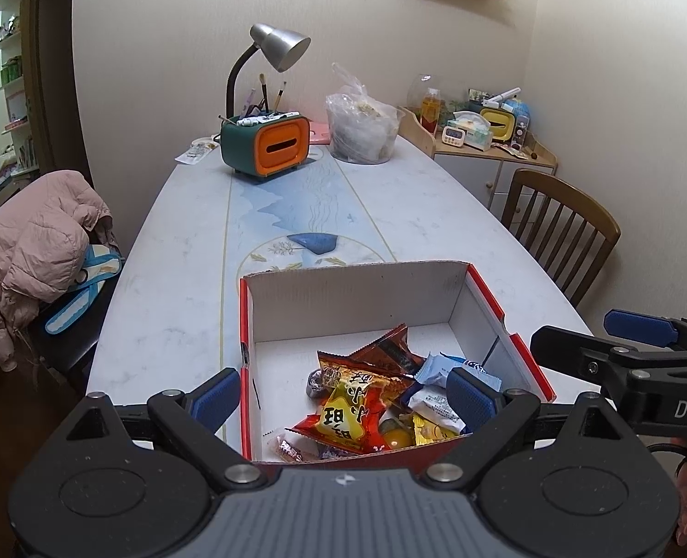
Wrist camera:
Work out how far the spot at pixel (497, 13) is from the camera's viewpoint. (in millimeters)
1015 millimeters
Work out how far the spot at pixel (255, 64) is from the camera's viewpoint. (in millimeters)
1030 millimeters
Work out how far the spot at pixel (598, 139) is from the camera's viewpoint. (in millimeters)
936 millimeters
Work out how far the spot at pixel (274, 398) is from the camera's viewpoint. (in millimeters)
369 millimeters
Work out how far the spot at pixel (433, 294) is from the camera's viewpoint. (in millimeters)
436 millimeters
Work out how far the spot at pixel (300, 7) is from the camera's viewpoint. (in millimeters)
924 millimeters
